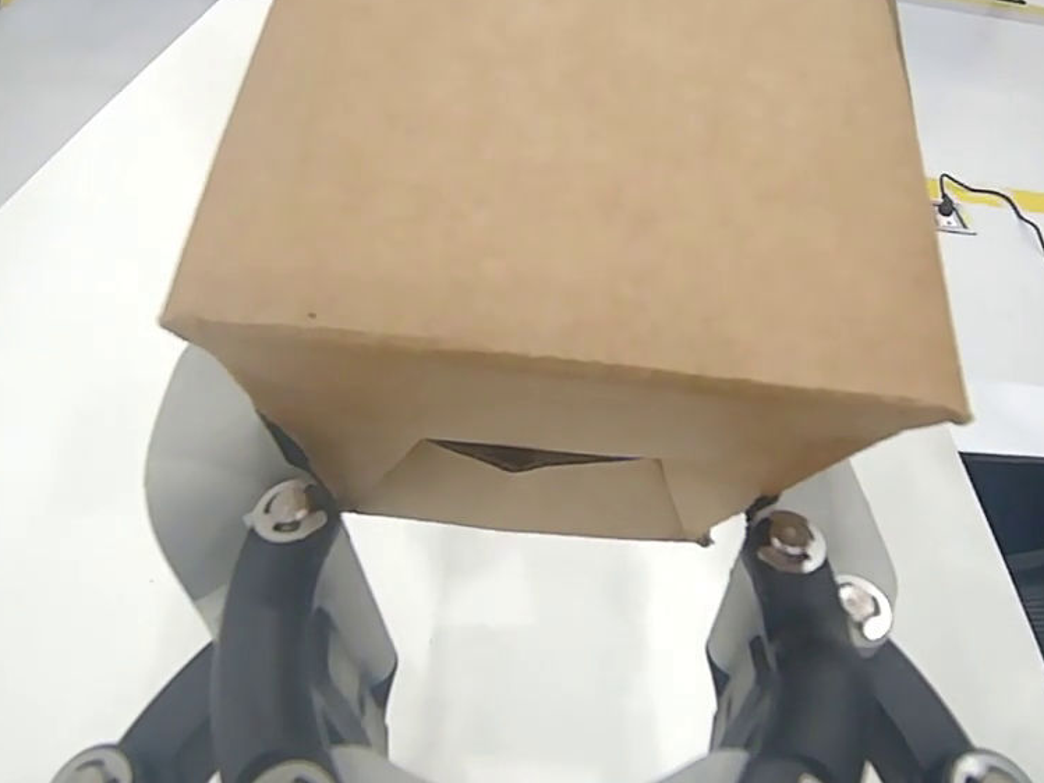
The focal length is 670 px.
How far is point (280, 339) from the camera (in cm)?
6.4
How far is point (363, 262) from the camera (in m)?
0.066
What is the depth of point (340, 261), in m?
0.066
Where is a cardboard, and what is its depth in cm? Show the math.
Position in the image: (562, 229)
Endpoints: (216, 157), (935, 249)
Size in the image = sqrt((935 - 216)^2 + (249 - 157)^2) = 725 px
True size ≈ 8.1 cm
Distance = focal length * true size / size in the image = 670 * 8.1 / 725 = 7.5 cm
